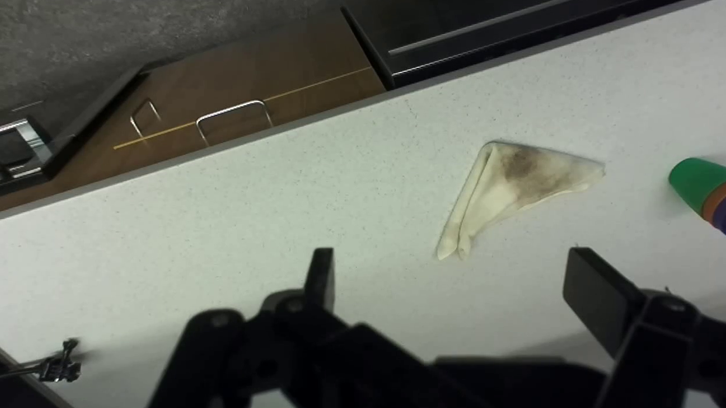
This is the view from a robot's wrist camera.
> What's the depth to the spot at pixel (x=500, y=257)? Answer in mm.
715 millimetres.
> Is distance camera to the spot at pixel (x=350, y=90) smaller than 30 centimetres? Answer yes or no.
No.
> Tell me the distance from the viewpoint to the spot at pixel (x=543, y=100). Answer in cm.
56.3 centimetres.
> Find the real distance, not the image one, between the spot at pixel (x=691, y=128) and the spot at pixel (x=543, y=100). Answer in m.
0.243 metres.
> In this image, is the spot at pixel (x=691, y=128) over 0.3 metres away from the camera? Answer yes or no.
Yes.
